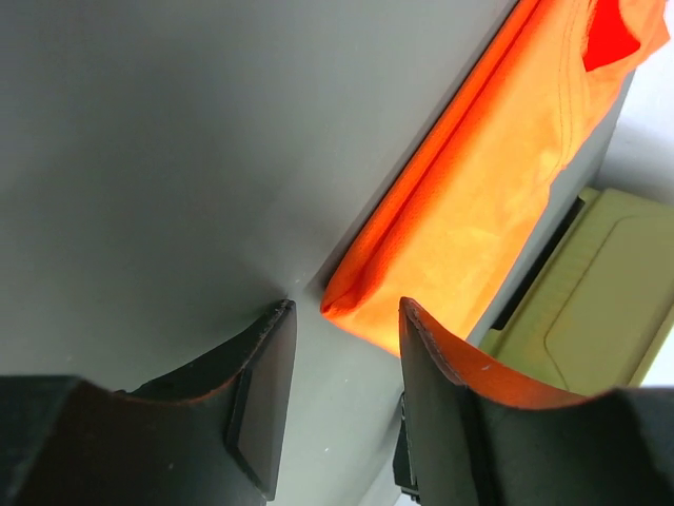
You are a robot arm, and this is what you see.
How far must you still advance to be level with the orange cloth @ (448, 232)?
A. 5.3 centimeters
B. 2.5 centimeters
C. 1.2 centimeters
A. 5.3 centimeters
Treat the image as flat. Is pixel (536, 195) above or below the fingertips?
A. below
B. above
B. above
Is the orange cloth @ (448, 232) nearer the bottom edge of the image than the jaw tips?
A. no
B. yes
A. no
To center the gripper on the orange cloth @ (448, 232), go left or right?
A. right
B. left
A. right
